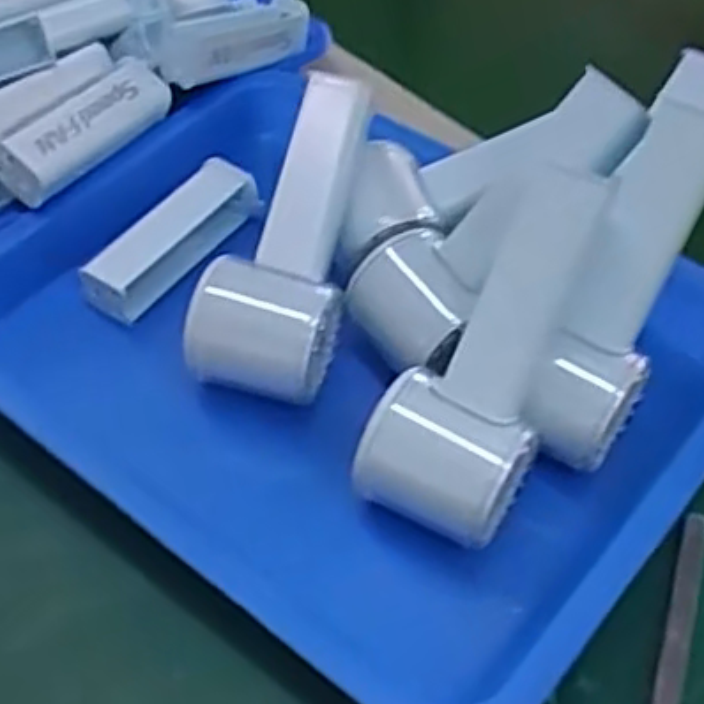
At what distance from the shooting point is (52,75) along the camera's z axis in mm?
527

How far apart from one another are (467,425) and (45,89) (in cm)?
28.7

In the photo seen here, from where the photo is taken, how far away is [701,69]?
0.494 m

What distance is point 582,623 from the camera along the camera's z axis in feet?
1.230

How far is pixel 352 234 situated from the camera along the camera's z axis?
0.474 m

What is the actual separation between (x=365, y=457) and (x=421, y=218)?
5.00 inches

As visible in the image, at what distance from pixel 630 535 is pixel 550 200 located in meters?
0.132

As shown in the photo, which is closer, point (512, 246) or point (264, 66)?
point (512, 246)

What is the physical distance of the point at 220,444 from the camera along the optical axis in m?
0.488

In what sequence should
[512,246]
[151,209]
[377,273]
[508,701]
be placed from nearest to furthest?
[508,701] < [512,246] < [377,273] < [151,209]

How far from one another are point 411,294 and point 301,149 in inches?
3.25

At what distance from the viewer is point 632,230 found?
414 millimetres

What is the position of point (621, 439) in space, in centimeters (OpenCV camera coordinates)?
(11.6, 3.8, 45.3)

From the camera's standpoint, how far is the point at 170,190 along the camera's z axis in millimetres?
535

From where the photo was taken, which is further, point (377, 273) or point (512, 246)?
point (377, 273)

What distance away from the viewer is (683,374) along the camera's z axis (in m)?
0.465

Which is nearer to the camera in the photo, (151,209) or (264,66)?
(151,209)

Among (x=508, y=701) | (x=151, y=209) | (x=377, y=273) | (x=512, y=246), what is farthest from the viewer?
(x=151, y=209)

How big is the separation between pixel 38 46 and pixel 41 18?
3.1 centimetres

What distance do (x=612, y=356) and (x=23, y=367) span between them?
276 mm

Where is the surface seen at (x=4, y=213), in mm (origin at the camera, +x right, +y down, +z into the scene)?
(-177, -71, 515)

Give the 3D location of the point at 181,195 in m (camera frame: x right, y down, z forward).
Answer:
(-0.087, -0.080, 0.520)

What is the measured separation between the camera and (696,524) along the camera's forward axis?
43.4 centimetres
